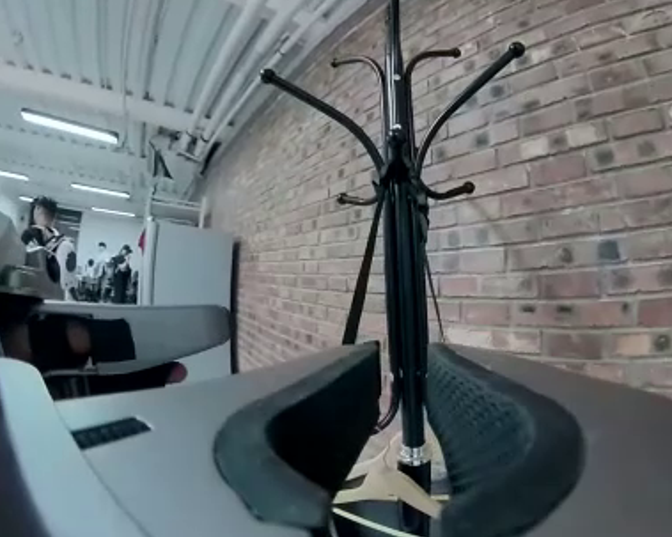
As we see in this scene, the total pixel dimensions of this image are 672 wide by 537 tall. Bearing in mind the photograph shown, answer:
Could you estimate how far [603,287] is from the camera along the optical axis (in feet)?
1.104

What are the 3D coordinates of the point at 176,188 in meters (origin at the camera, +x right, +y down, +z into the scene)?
(-2.599, -1.153, 4.013)

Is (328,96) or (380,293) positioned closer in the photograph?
(380,293)

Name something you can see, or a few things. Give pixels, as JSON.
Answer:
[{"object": "hanger", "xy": [394, 488]}]

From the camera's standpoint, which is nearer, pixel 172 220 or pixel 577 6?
pixel 577 6

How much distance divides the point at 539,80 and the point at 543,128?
127mm

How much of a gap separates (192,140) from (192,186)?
1636 mm

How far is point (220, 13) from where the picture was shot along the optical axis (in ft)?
4.328

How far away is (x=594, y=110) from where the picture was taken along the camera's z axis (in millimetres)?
303

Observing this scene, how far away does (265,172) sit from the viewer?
161.3 cm

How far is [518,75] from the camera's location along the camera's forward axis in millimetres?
418

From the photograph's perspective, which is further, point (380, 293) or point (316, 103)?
point (380, 293)

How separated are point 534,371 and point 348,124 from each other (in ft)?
1.185

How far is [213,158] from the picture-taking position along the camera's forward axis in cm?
322.5

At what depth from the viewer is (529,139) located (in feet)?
1.393

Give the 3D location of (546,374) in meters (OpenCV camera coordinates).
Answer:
(0.067, 0.040, 0.072)

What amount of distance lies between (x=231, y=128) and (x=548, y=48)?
270.4cm

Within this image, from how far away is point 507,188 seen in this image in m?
0.476
